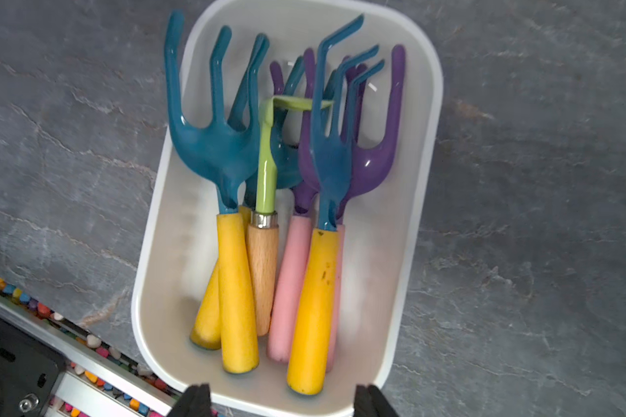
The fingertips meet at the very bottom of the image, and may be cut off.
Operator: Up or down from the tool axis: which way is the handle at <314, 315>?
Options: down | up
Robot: down
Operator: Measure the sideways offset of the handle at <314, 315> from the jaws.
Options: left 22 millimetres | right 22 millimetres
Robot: right 22 millimetres
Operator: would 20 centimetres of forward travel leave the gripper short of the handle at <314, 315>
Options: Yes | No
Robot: No
